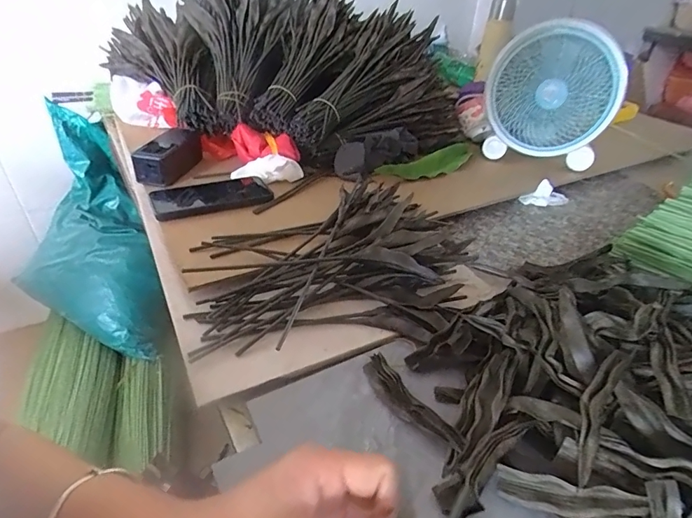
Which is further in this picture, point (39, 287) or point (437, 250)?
point (39, 287)

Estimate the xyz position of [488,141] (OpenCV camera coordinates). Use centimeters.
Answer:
(27.5, -22.7, 81.7)

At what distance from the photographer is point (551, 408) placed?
0.328 meters

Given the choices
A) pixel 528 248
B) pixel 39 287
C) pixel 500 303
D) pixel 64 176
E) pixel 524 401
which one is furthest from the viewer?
pixel 64 176

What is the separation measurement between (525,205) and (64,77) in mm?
1211

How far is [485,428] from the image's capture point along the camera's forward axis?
345 millimetres

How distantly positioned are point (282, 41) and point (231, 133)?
22.1 cm

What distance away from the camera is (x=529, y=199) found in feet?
2.268

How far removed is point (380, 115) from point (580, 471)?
2.149 ft

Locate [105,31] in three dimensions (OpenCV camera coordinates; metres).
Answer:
(-0.640, -0.607, 1.128)

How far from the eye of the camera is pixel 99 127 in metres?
0.946

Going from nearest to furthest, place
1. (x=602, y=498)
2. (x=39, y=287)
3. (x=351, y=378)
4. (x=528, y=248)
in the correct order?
1. (x=602, y=498)
2. (x=351, y=378)
3. (x=528, y=248)
4. (x=39, y=287)

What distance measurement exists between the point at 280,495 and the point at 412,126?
0.675 metres

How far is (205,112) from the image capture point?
709 millimetres

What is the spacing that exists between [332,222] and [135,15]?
66.2 cm

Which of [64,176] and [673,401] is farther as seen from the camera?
[64,176]

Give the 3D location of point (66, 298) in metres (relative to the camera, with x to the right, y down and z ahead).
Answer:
(-0.698, 0.099, 1.060)

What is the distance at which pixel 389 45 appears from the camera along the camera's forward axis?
2.401ft

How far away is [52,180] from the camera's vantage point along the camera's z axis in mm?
1181

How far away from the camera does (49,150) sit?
1.173 m

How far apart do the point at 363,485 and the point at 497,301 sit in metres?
0.312

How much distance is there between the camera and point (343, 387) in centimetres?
39.5

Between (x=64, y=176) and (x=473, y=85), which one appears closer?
(x=473, y=85)
